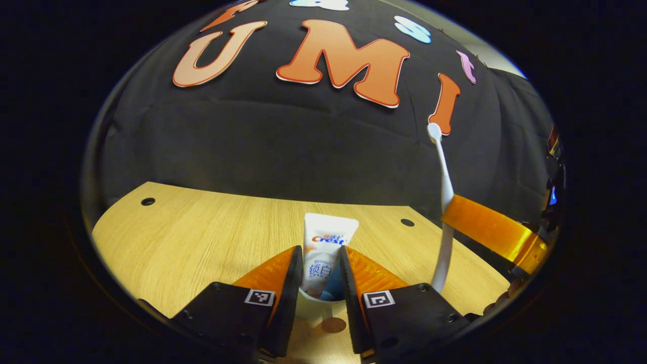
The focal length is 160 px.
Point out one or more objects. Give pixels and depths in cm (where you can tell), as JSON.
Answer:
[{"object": "white toothpaste tube", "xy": [328, 242], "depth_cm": 13.8}, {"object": "pale cup", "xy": [312, 306]}, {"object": "toothbrush", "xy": [444, 182]}, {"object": "small brown disc", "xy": [333, 325]}, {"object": "wooden desktop", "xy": [202, 237], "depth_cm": 22.9}]

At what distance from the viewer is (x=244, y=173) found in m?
0.387

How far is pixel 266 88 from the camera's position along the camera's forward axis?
0.960 ft

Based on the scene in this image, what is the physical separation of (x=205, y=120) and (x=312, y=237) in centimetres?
39.4

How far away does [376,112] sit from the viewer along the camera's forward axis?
1.221ft

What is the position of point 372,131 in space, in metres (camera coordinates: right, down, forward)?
(0.136, -0.166, 0.398)

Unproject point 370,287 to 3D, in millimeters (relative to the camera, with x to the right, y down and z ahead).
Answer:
(30, 71, 78)

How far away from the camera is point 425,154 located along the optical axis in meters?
0.476

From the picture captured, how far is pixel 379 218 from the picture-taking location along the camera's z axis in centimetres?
45.9

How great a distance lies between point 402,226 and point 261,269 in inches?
17.50

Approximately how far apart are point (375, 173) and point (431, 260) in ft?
1.063

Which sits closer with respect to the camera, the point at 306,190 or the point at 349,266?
the point at 349,266

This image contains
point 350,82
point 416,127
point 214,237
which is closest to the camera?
point 214,237

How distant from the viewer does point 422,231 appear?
418mm

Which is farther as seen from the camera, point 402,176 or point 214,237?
point 402,176

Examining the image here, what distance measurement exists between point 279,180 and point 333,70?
0.353m

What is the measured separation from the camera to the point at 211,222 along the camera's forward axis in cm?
28.2

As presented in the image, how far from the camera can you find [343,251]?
13.2 cm
